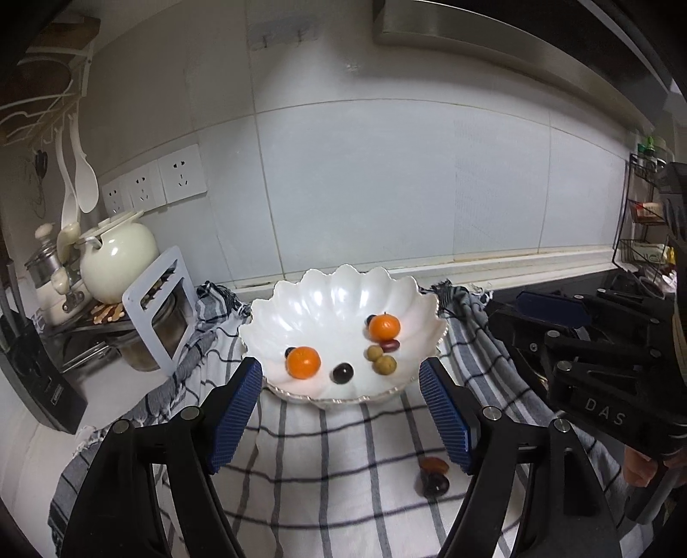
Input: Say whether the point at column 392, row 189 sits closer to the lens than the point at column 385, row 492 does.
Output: no
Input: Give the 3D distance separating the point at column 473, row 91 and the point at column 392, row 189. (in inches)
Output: 10.1 inches
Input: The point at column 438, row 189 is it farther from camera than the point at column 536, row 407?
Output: yes
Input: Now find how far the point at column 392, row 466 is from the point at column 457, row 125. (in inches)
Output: 20.5 inches
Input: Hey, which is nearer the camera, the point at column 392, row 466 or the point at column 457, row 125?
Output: the point at column 392, row 466
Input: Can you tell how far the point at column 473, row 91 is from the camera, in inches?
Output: 12.9 inches
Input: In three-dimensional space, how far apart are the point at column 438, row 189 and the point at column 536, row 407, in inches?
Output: 15.2 inches
